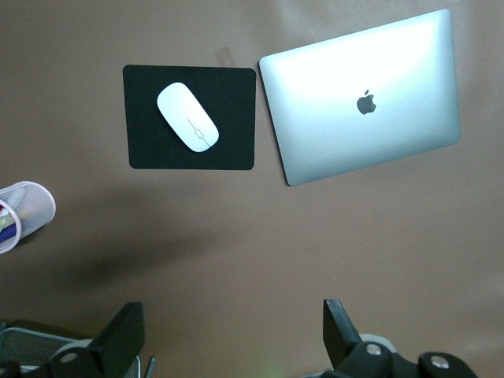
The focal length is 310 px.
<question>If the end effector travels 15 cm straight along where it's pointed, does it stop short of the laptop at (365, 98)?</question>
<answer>Yes</answer>
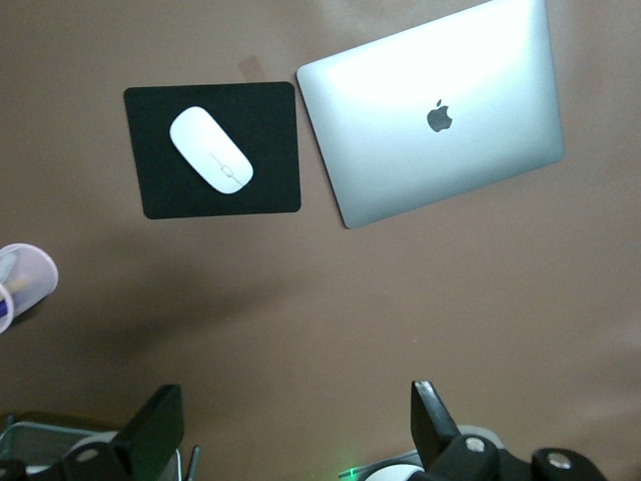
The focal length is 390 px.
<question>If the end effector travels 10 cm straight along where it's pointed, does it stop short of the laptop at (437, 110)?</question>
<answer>Yes</answer>
